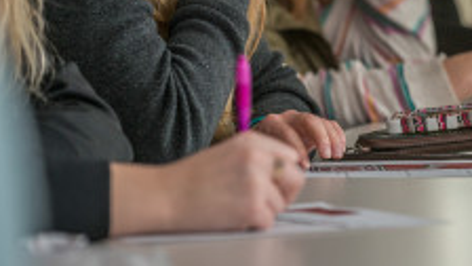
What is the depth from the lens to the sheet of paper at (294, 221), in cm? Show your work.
Edge pixels: (119, 241), (429, 221)
Actual size parallel to the image plane ≈ 23.3 cm
Apparent size = √((429 − 119)² + (241 − 221)²) = 311 px
Focal length ≈ 2670 px
Depth = focal length × actual size / apparent size = 2670 × 23.3 / 311 = 200.0 cm
